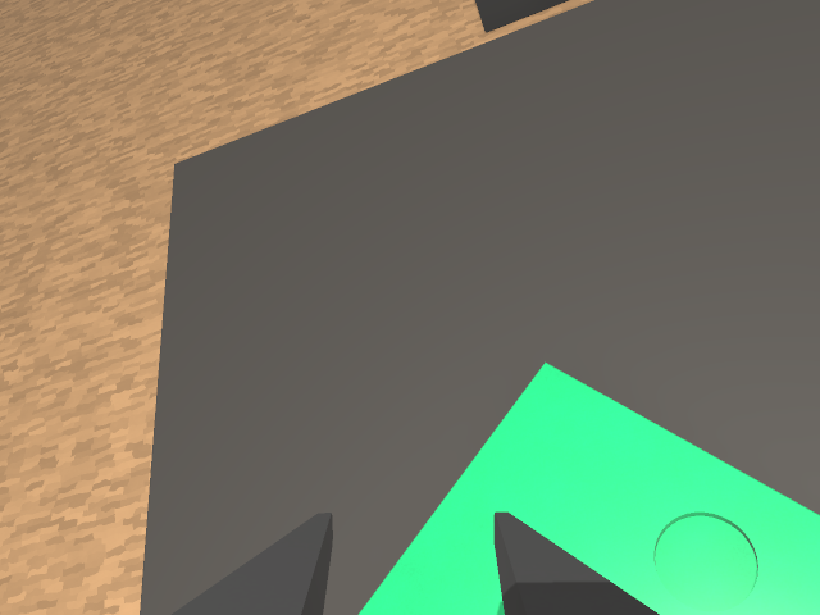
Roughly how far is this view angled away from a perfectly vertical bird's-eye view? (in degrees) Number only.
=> 37
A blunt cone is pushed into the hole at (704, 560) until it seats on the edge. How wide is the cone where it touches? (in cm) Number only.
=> 3
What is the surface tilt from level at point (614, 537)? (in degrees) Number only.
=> 0
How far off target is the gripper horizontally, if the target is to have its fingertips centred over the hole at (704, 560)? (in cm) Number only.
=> 6
